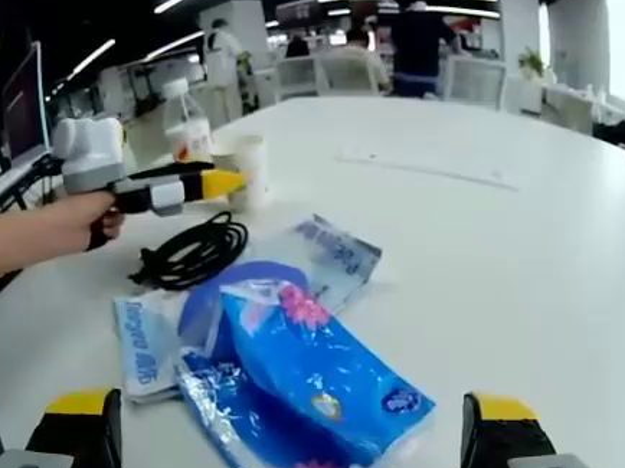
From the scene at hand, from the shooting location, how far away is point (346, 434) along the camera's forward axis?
0.113 metres

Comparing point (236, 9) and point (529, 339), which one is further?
point (236, 9)

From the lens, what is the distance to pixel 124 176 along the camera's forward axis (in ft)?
0.817

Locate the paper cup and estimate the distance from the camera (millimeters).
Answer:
[246, 169], 335 millimeters

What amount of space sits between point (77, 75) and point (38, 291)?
5447 mm

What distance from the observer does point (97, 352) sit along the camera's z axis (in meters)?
0.203

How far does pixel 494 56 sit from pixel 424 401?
18.964 ft

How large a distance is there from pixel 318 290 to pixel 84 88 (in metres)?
5.620

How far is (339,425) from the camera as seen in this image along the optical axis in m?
0.120

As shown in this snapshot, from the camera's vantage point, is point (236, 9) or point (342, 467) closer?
point (342, 467)

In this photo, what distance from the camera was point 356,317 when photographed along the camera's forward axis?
0.217 meters

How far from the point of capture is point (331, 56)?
2.201 m

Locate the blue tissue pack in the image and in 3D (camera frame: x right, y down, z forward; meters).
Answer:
(301,393), at (-0.004, 0.079, 0.135)

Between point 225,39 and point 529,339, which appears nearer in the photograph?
point 529,339

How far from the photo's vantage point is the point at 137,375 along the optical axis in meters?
0.168

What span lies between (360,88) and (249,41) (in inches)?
118.95

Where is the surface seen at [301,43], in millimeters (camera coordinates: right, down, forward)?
(-65, -1968, 2698)

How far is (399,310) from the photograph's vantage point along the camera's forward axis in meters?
0.217

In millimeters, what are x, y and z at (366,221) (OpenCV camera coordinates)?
(58, -14, 321)
